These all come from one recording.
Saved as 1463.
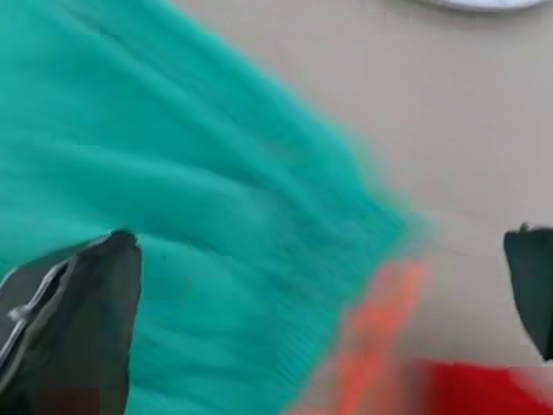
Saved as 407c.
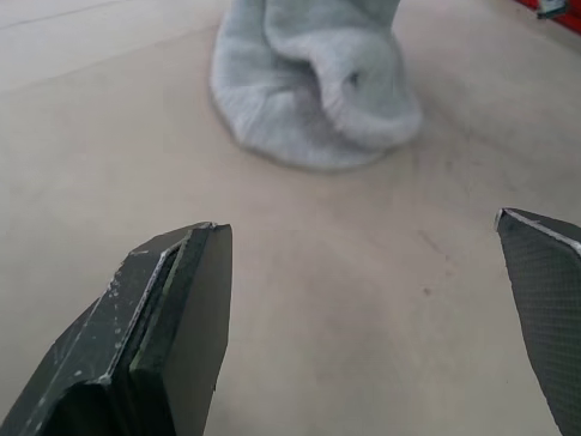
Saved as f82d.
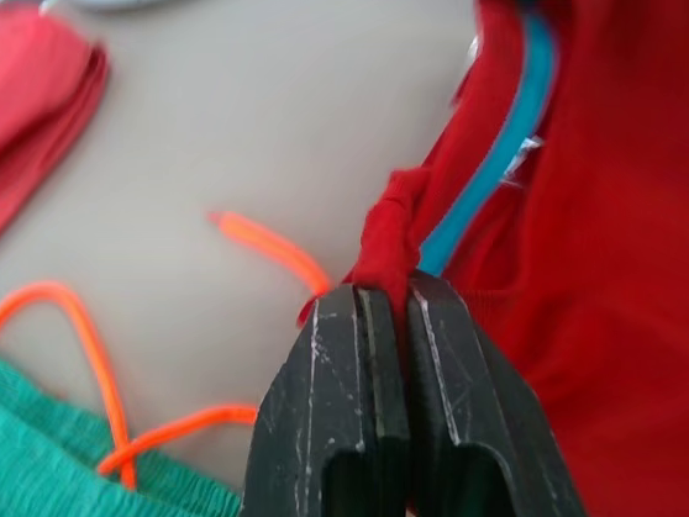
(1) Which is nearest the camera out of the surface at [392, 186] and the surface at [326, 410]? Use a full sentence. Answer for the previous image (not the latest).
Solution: The nearer to the camera, of the surface at [392, 186] and the surface at [326, 410], is the surface at [326, 410].
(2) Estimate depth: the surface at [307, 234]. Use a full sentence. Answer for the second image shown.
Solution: The depth of the surface at [307, 234] is 177 mm.
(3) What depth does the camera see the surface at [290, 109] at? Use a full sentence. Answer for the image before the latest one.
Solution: The surface at [290, 109] lies at roughly 212 mm from the camera.
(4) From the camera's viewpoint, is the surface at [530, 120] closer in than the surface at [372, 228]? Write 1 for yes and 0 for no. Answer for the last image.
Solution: 0
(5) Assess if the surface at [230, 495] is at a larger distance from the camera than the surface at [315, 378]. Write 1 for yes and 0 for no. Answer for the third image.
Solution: 1
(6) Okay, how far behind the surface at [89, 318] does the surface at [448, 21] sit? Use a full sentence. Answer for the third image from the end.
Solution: Taking the surface at [89, 318] as the reference, the surface at [448, 21] is farther away by 267 mm.
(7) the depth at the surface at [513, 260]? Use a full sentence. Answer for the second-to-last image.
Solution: The surface at [513, 260] lies at roughly 95 mm from the camera.
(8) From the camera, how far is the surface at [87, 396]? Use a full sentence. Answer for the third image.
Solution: The surface at [87, 396] is at a depth of 206 mm.
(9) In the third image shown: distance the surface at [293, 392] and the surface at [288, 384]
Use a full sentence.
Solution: The surface at [288, 384] lies at a distance from the surface at [293, 392] of about 2 mm.
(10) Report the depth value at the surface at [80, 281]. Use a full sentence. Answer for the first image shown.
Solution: Seen from the camera, the surface at [80, 281] lies at a depth of 72 mm.
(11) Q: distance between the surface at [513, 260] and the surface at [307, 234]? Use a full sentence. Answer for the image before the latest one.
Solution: The distance of the surface at [513, 260] from the surface at [307, 234] is about 91 mm.
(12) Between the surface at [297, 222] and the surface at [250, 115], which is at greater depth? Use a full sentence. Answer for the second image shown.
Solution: Out of the surface at [297, 222] and the surface at [250, 115], the one further from the camera is the surface at [250, 115].
